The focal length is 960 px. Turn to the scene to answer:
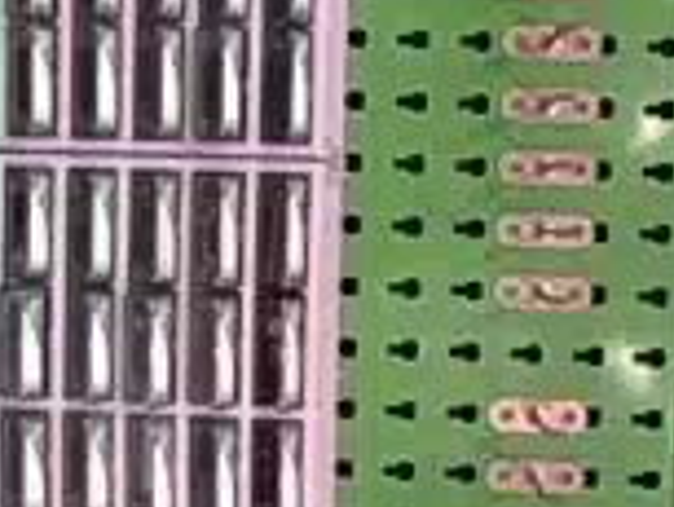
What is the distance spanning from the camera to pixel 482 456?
2.507ft

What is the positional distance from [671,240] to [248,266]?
0.35 m

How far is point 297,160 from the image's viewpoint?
0.62 metres

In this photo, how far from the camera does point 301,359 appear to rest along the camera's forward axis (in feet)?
2.04

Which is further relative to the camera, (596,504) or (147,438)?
(596,504)

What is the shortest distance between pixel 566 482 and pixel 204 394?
0.31 m

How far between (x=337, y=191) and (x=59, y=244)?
0.691 feet

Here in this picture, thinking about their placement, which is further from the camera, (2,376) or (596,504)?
(596,504)

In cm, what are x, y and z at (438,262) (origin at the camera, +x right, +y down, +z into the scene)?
(8.2, 0.7, 76.3)

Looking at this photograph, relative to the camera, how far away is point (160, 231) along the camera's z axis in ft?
2.05

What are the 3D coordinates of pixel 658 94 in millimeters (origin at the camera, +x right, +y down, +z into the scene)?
(256, -126, 740)

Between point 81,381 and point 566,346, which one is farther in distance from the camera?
point 566,346

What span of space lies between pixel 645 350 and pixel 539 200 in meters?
0.15

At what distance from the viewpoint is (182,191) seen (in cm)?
62.3

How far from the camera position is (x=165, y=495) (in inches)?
24.97

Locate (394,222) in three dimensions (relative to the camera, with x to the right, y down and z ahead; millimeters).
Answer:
(47, -25, 765)

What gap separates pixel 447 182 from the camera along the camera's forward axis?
29.90 inches

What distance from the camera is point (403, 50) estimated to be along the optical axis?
75.9 cm

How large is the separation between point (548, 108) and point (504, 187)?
72 mm

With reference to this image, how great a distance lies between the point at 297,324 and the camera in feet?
2.04

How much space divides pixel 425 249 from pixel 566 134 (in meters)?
0.14
